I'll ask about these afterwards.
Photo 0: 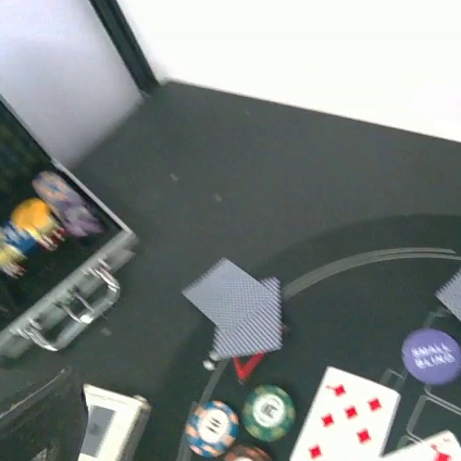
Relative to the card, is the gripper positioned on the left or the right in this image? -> Left.
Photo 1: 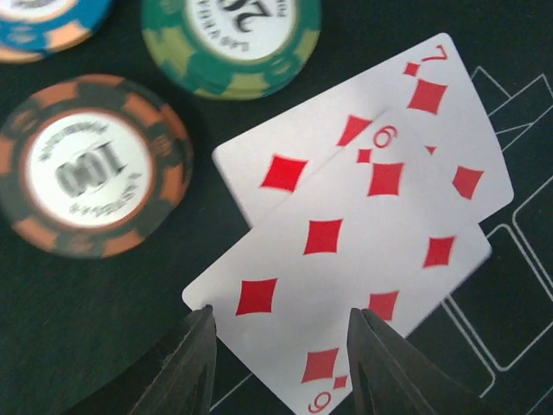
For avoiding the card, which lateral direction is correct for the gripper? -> Left.
